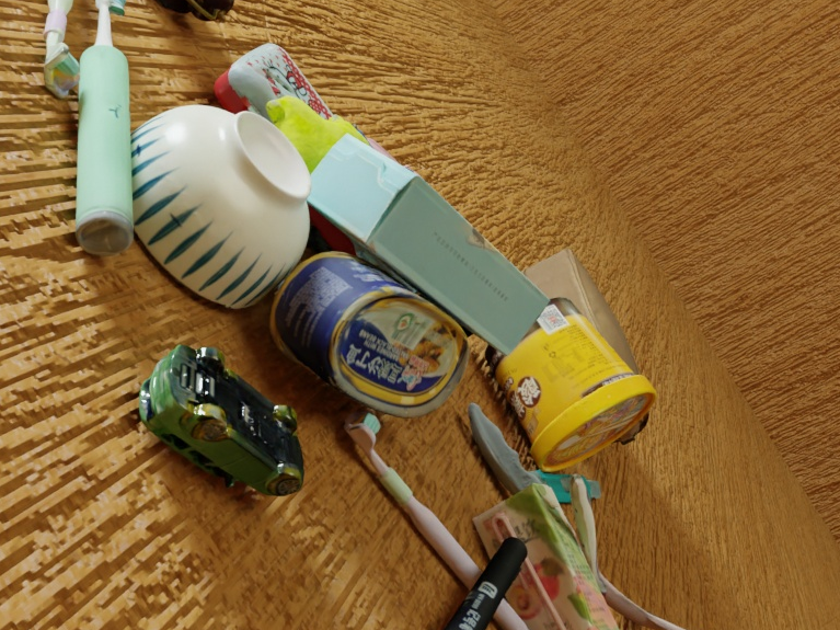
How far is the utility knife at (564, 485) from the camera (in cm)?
88.4
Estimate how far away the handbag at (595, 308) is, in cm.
103.6
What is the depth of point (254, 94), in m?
0.68
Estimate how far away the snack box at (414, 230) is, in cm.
63.4
